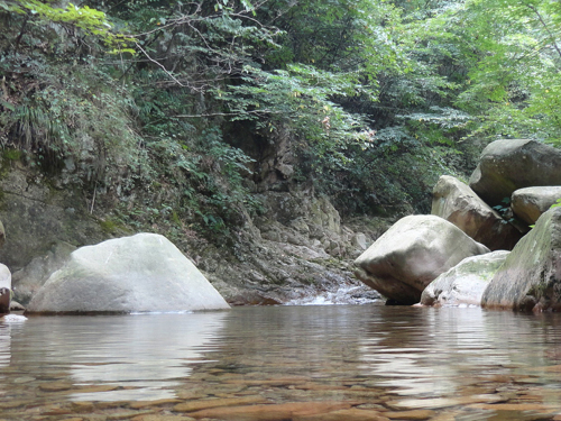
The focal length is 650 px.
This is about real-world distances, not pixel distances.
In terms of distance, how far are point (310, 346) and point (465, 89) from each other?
18.6 meters

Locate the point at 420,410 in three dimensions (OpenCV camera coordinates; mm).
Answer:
(285, 407, 1311)

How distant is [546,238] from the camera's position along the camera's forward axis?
618 cm

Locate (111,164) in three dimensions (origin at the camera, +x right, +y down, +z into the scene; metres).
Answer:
(-3.08, -0.84, 11.89)

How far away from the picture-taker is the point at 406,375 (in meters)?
1.85

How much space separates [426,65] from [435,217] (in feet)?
28.9

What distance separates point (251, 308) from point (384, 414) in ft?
27.3

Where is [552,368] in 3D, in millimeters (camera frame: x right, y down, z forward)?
(823, 478, 1934)

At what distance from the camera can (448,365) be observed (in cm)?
208

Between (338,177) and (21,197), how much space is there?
397 inches

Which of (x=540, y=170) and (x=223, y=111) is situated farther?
(x=223, y=111)

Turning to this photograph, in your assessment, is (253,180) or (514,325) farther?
(253,180)

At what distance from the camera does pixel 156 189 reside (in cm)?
1277

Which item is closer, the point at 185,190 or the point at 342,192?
the point at 185,190

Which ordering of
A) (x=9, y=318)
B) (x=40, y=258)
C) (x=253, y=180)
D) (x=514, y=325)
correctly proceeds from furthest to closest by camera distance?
1. (x=253, y=180)
2. (x=40, y=258)
3. (x=9, y=318)
4. (x=514, y=325)

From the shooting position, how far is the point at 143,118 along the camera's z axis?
529 inches

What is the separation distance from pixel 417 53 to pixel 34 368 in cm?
1729

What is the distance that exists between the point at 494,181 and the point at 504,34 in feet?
20.3

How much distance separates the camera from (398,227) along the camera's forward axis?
10411mm

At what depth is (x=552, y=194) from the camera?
963 cm

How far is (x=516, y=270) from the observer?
22.0 ft

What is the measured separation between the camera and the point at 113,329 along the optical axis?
449 centimetres

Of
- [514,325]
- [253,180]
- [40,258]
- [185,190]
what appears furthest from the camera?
[253,180]
